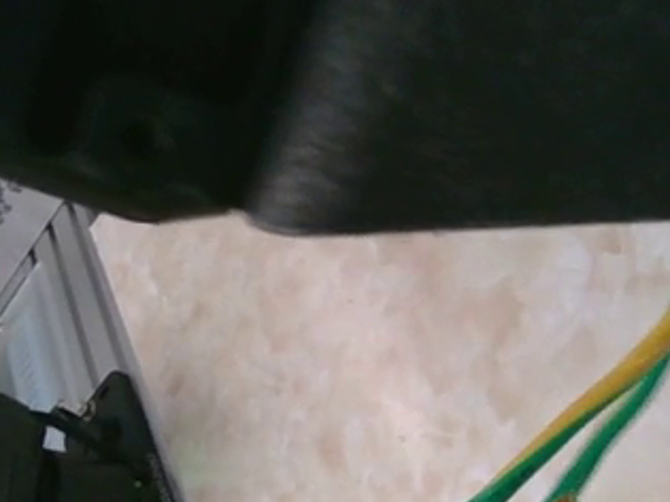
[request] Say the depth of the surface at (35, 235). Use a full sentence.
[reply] From the lens, the surface at (35, 235) is about 719 mm away.
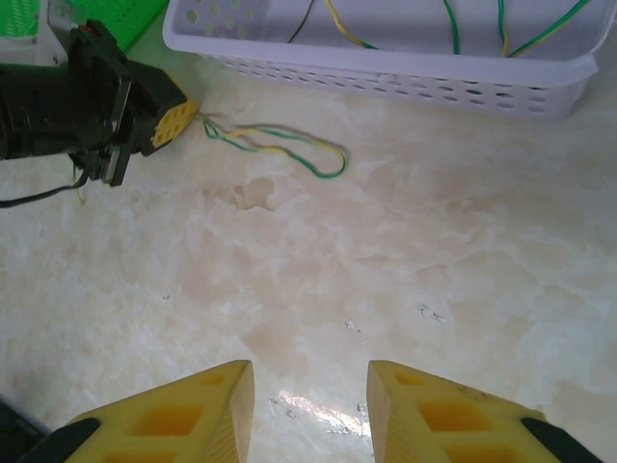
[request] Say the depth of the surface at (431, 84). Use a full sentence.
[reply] From the lens, the surface at (431, 84) is about 203 mm away.
